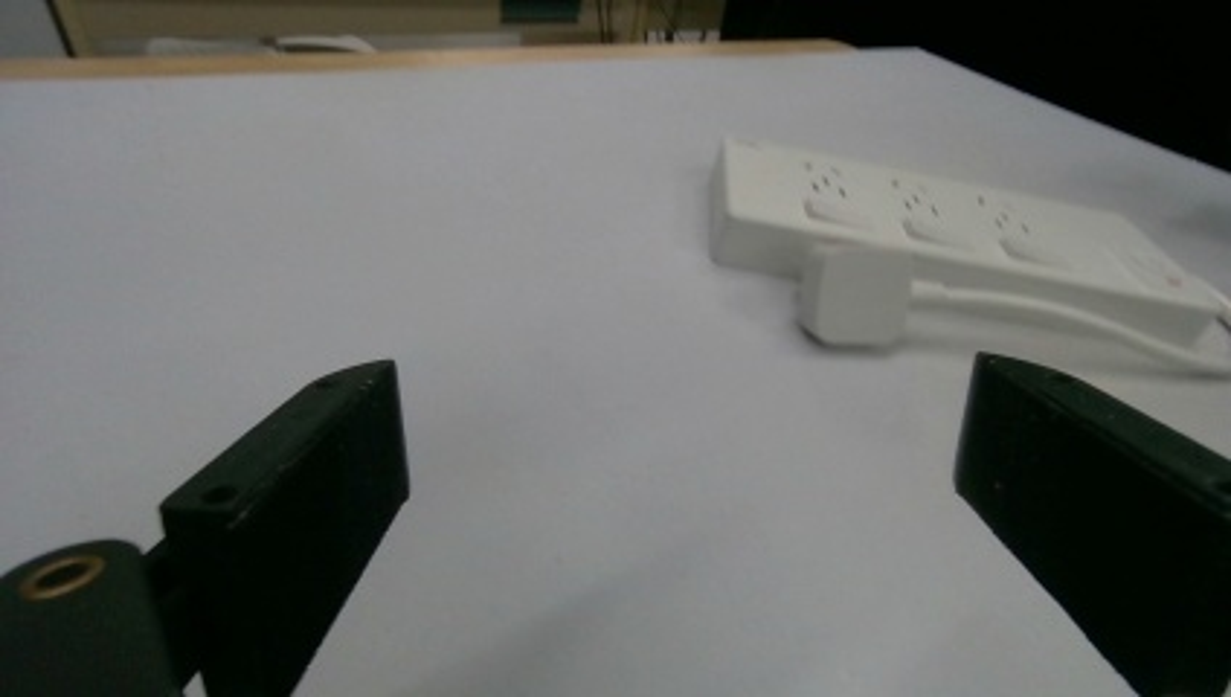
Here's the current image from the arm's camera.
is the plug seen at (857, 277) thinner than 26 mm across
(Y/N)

N

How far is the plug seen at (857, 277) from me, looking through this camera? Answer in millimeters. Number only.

225

